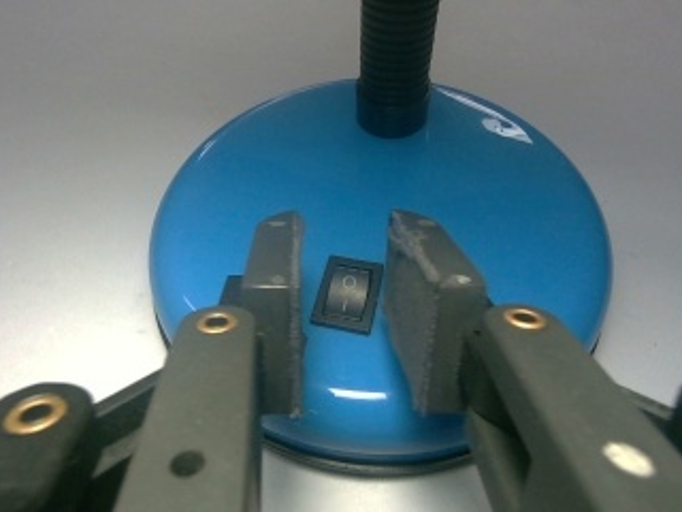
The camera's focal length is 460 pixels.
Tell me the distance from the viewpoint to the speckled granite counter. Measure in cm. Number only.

Not in this picture.

